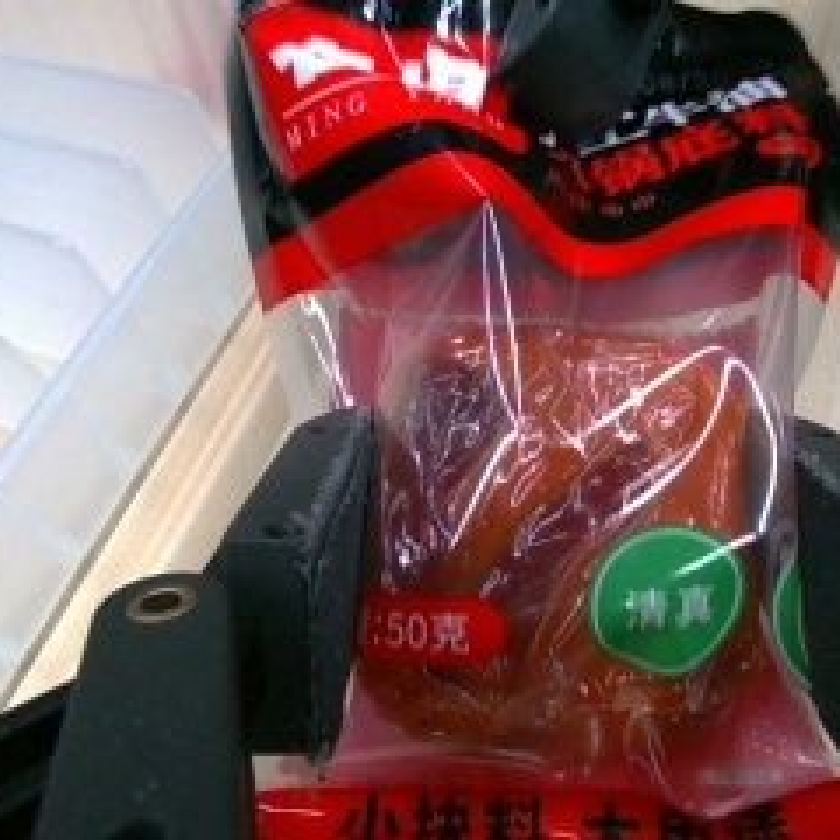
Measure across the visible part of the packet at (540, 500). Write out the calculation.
Actual span ≈ 7.8 cm
Opposite edges: (540, 127), (540, 789)
Span in the image = 789 − 127 = 662 px
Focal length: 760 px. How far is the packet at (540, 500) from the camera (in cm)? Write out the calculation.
Depth = focal length × actual span / span in the image = 760 × 7.8 / 662 = 9.0 cm
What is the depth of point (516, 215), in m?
0.091
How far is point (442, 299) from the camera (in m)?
0.091
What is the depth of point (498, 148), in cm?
9.2
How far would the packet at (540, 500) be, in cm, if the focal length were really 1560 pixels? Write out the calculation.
Depth = focal length × actual span / span in the image = 1560 × 7.8 / 662 = 18.4 cm
